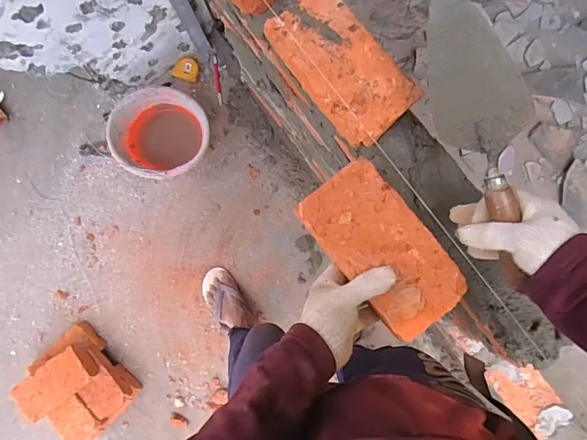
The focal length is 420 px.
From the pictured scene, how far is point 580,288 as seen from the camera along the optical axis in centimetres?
37.1

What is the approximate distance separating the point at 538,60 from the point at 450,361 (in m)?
0.890

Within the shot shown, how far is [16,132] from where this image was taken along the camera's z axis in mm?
1245

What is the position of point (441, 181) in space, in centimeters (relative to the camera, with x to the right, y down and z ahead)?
(19.2, -5.0, 54.4)

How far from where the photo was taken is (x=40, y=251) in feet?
4.075

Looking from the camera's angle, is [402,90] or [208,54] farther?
[208,54]

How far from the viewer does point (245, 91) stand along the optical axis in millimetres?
1212

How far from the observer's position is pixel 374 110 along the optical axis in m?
0.512

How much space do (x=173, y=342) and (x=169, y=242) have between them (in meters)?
0.295

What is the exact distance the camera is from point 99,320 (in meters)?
1.240

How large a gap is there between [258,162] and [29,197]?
2.269 feet

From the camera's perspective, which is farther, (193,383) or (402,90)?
(193,383)

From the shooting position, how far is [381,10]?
1.199m

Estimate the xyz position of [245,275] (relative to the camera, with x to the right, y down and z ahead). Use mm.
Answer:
(-141, 162, 1221)

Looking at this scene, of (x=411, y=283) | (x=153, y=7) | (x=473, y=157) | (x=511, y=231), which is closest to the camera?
(x=511, y=231)

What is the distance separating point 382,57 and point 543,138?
89.9cm

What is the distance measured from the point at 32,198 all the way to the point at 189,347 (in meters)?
0.644

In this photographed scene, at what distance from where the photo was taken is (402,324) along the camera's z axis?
1.516 feet

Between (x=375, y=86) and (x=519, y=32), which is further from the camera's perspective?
(x=519, y=32)

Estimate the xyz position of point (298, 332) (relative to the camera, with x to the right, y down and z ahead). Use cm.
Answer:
(0.5, 11.5, 43.1)

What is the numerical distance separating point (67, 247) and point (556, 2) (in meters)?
1.578

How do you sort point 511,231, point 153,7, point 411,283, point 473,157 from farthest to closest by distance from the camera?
1. point 473,157
2. point 153,7
3. point 411,283
4. point 511,231

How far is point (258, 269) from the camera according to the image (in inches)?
48.01
